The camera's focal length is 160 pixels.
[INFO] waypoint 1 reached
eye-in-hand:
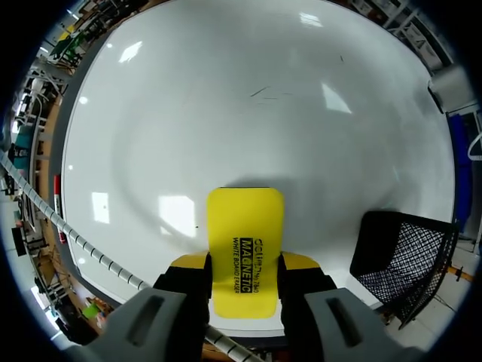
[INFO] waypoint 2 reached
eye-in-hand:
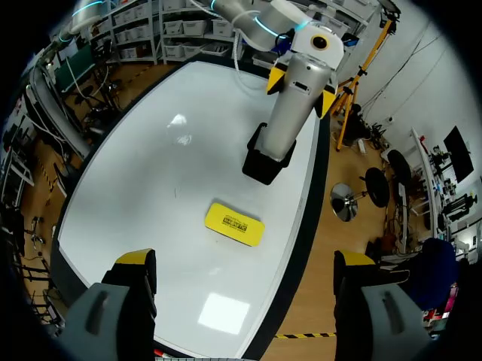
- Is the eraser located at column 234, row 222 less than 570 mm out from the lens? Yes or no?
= yes
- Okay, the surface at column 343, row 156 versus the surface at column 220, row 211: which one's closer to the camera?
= surface at column 220, row 211
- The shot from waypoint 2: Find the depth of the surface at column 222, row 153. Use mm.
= 367
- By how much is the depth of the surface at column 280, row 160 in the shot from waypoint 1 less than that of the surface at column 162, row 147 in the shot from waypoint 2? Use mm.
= 223
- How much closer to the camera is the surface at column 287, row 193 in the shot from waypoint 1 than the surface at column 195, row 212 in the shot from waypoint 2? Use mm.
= 180
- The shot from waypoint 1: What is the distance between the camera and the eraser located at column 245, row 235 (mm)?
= 95
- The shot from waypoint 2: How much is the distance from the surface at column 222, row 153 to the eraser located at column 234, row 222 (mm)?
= 168
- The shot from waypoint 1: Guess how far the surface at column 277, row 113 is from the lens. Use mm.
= 126
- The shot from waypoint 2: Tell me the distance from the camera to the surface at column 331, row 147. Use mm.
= 1548
